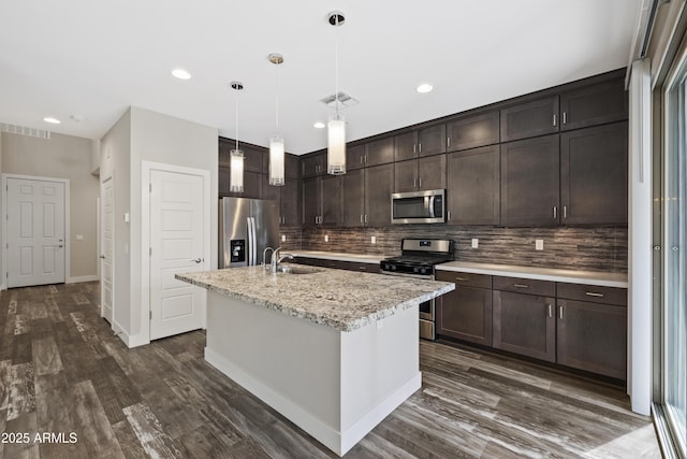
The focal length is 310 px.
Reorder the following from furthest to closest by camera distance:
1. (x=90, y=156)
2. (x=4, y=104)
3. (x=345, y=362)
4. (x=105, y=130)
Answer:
(x=90, y=156)
(x=105, y=130)
(x=4, y=104)
(x=345, y=362)

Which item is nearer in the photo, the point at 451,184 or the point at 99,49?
the point at 99,49

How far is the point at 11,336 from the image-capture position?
364cm

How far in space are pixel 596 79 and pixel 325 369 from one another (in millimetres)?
3217

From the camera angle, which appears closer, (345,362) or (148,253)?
(345,362)

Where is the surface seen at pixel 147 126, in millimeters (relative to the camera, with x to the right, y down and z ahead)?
(-2150, -1131, 3457)

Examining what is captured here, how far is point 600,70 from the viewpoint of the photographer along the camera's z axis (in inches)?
102

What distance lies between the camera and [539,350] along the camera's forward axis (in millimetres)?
2836

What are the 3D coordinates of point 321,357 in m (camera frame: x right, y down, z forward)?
(-0.13, 0.78, 1.92)

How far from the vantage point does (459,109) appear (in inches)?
136

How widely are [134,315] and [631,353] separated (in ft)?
14.6

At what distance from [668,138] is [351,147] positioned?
11.1 feet

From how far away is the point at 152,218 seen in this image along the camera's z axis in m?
3.53

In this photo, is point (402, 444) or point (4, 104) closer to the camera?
point (402, 444)

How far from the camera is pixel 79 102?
325 centimetres

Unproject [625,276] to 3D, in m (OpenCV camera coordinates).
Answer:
(2.42, 0.41, 2.70)

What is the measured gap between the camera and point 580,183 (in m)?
2.85

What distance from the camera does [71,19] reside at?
1975mm

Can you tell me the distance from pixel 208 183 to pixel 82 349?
2.23 metres

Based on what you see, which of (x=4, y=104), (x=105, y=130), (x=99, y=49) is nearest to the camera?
(x=99, y=49)

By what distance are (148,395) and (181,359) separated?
668 mm

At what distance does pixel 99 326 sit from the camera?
13.3 feet

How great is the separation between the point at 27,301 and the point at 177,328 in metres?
3.65
